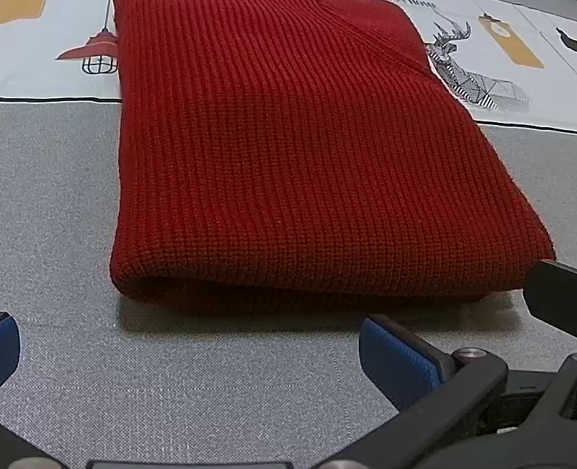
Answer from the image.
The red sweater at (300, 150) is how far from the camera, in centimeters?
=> about 29 cm
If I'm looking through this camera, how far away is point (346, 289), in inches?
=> about 11 in
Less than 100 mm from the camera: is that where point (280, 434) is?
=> nope
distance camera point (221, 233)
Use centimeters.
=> about 26 cm
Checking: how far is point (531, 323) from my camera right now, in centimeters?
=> about 35 cm
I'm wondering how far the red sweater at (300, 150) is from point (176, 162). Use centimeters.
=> about 7 cm
